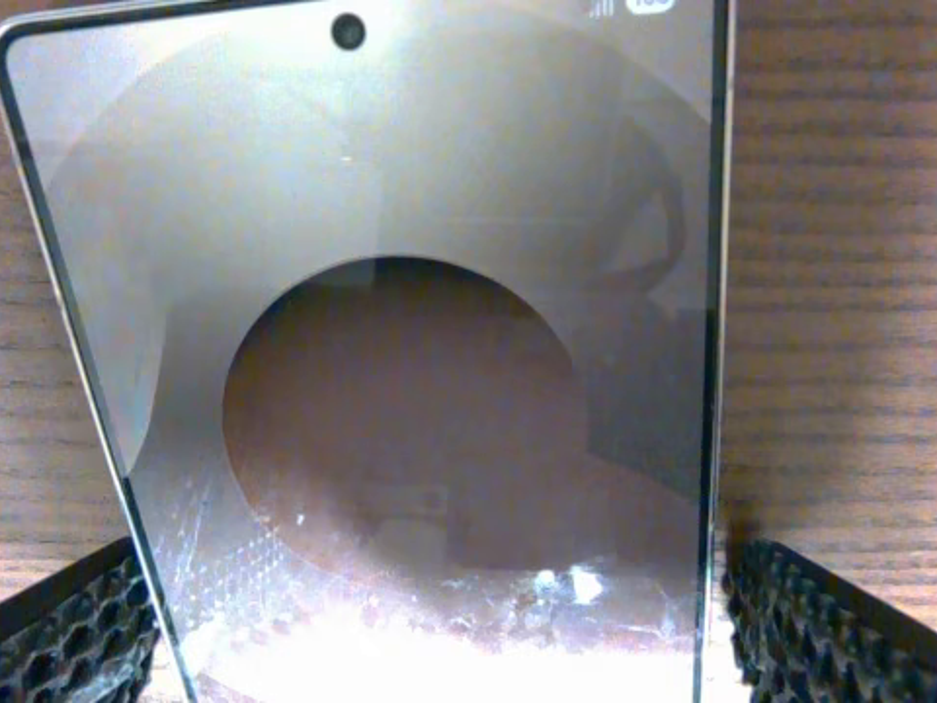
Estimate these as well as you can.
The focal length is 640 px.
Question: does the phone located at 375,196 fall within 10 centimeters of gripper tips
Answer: yes

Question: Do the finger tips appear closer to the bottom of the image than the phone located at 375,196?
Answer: yes

